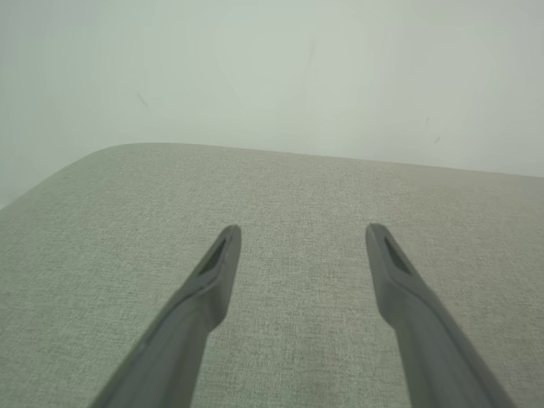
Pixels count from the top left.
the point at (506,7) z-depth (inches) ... 18.6
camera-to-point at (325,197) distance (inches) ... 12.9
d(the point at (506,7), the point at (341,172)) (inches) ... 16.4
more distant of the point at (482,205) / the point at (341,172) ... point at (341,172)
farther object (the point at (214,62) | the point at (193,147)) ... point at (214,62)
